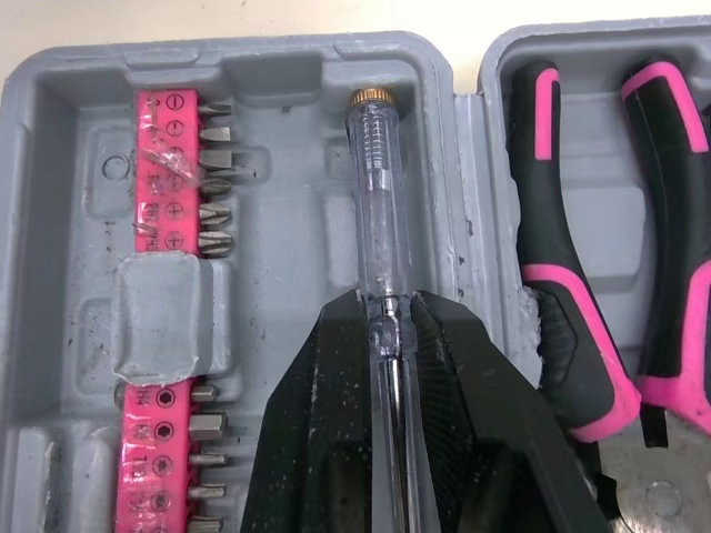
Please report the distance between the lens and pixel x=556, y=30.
About 0.112 m
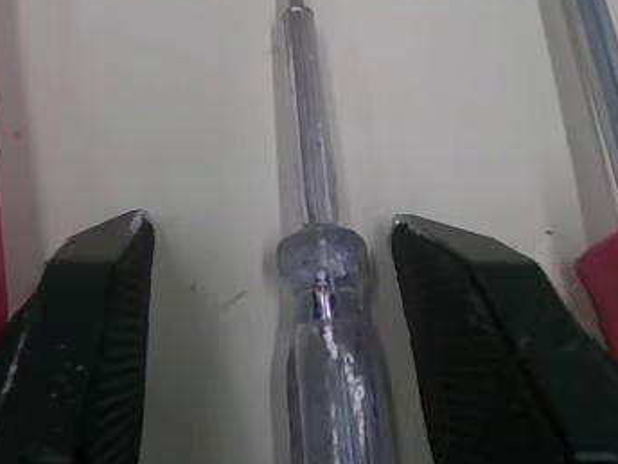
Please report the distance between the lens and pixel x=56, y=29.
About 0.107 m
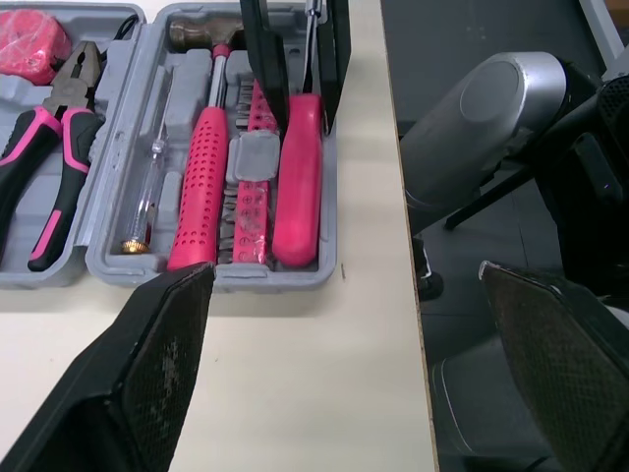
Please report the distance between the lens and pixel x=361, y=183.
About 0.224 m
